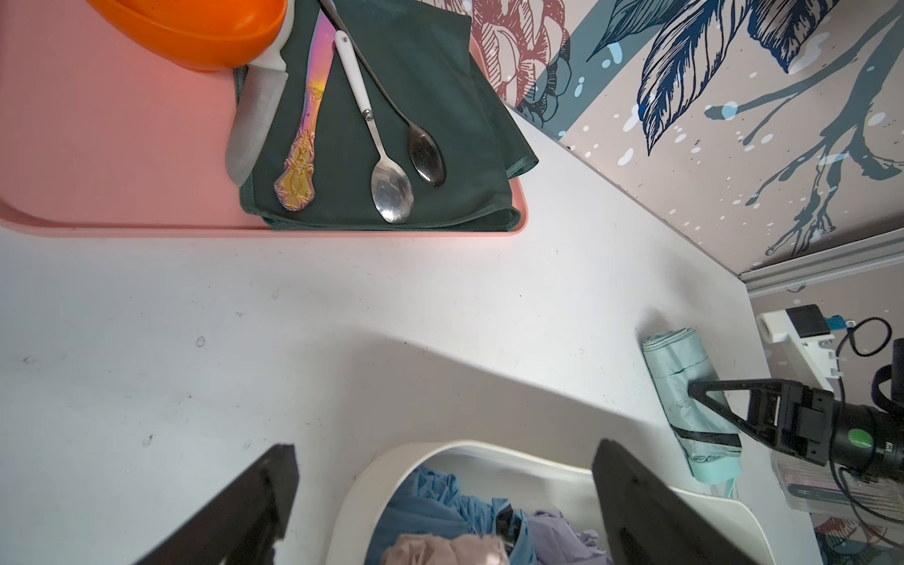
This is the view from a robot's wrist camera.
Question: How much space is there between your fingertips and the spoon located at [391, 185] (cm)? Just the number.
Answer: 21.3

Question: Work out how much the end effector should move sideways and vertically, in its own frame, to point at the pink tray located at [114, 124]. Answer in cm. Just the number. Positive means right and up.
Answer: -19.7, 7.9

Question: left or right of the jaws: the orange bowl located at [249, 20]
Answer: left

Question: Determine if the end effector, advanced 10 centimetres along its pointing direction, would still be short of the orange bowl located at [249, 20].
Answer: yes

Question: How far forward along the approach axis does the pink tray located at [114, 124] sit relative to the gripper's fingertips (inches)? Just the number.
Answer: 5.6

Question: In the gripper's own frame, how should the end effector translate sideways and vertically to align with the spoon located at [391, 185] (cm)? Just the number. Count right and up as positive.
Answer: -4.6, 3.2

